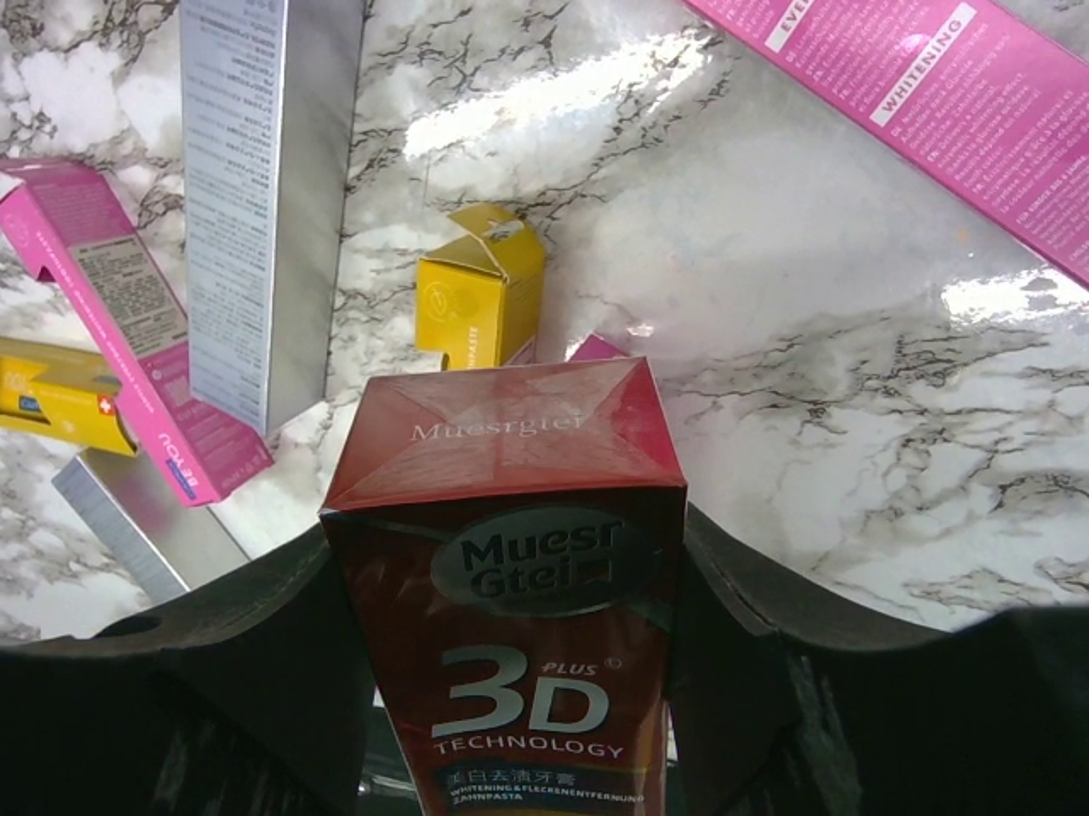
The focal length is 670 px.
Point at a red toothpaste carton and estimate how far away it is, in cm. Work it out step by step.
Location: (504, 510)
Edge pixels: (349, 586), (672, 586)
Size in the image = 672 - 349 = 323 px
Real size ≈ 5.2 cm
Distance from the camera = focal length · real size / size in the image = 670 · 5.2 / 323 = 10.8 cm
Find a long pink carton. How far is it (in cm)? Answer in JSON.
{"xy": [74, 237], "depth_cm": 28.7}
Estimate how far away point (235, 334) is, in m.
0.262
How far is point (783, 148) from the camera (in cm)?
19.6
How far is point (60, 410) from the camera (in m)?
0.337
